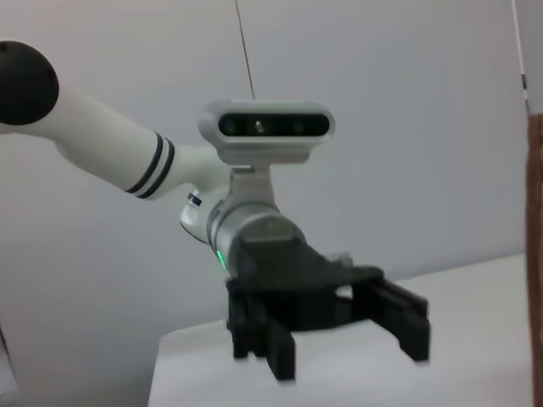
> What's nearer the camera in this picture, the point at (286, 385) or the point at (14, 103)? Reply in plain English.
Going with the point at (14, 103).
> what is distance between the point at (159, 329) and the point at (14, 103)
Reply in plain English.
Best guess: 48.2 centimetres.
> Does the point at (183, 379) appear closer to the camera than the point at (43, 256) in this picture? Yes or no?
Yes.
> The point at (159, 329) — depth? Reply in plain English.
The point at (159, 329) sits about 85.8 centimetres away.
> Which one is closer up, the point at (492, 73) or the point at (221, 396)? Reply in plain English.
The point at (221, 396) is closer.
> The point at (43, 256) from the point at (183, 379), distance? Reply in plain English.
I'd say 31.6 centimetres.
